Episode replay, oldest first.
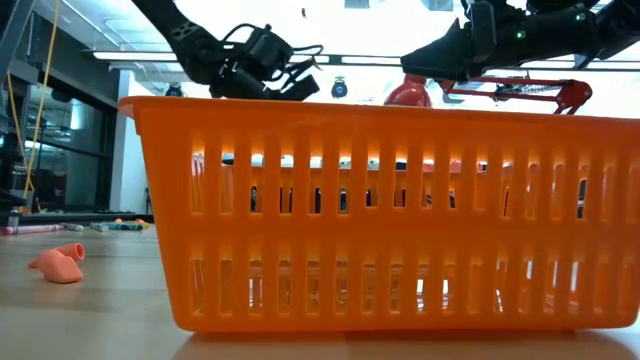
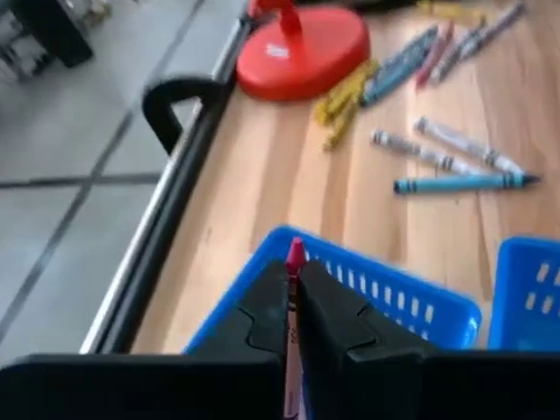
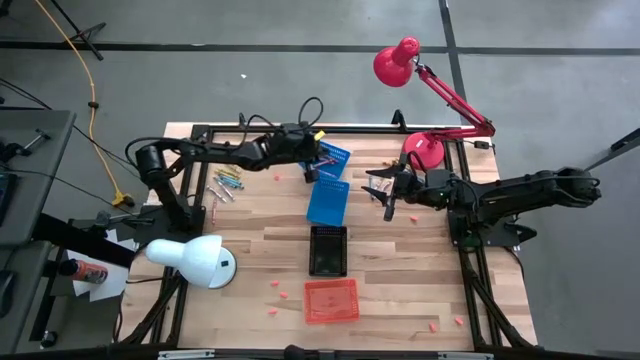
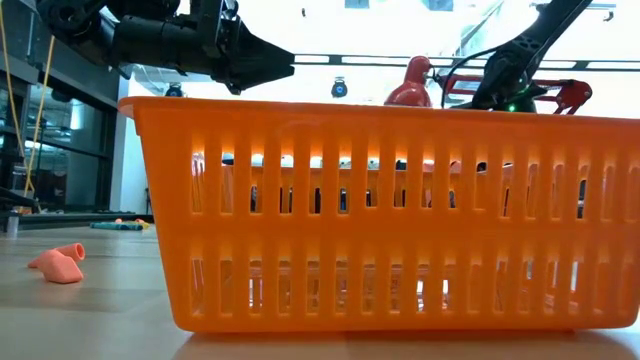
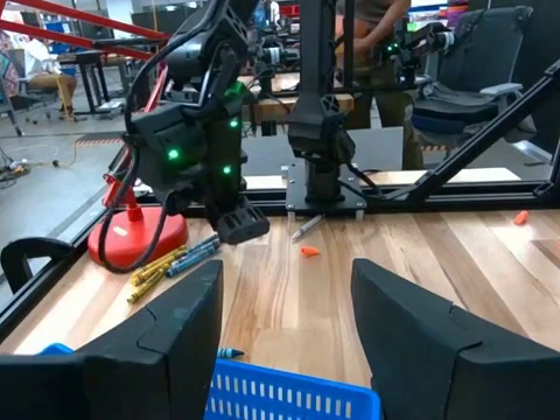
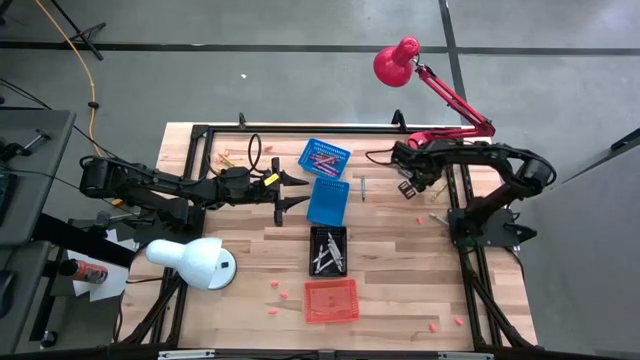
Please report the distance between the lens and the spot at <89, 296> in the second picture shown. 141.9 centimetres or so.
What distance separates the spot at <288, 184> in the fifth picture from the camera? Roughly 67.8 centimetres from the viewpoint.
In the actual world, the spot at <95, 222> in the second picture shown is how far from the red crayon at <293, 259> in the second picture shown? Roughly 179.5 centimetres.
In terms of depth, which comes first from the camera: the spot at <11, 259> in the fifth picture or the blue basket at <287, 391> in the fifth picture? Should be the blue basket at <287, 391> in the fifth picture.
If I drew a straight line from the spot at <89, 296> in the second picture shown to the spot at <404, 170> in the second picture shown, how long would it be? I get 144.7 centimetres.
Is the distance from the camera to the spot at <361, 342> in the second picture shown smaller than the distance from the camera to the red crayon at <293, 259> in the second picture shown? yes
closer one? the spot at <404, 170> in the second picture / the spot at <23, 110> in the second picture The spot at <404, 170> in the second picture.
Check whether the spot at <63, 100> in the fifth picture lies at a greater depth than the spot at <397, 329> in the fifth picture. yes
